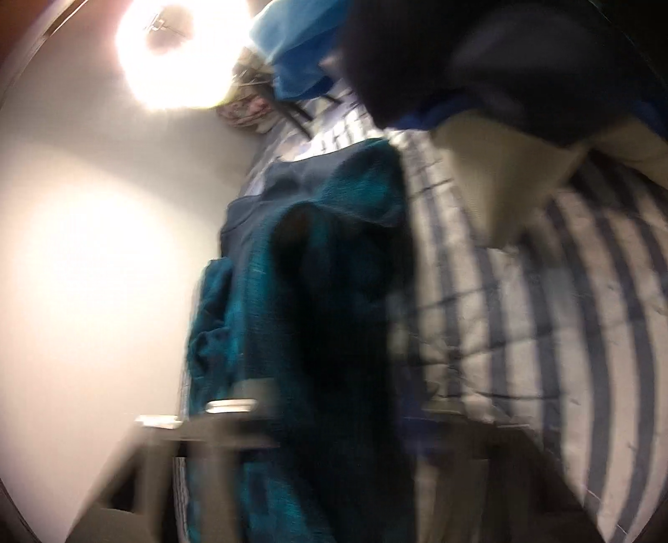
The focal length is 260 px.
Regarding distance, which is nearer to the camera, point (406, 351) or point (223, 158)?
point (406, 351)

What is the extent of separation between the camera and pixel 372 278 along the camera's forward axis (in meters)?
0.152

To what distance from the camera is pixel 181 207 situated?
0.681m

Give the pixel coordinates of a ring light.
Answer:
(175, 54)

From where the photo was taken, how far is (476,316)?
10.8 centimetres

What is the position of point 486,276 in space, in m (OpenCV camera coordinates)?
(0.074, -0.006, 0.110)

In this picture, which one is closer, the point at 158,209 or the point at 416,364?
the point at 416,364

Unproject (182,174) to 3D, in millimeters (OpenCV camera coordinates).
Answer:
(-513, -388, 697)

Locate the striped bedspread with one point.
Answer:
(564, 313)

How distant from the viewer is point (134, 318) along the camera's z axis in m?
0.540

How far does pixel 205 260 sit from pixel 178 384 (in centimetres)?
37.5

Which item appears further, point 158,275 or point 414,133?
point 158,275

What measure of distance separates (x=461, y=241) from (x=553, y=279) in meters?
0.057

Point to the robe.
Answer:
[317,301]

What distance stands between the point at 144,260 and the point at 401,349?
29.18 inches

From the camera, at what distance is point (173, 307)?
62.0 centimetres

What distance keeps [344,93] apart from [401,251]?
37.5 cm

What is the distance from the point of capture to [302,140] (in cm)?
39.4

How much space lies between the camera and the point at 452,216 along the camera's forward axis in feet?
0.451

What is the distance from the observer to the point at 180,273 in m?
0.651
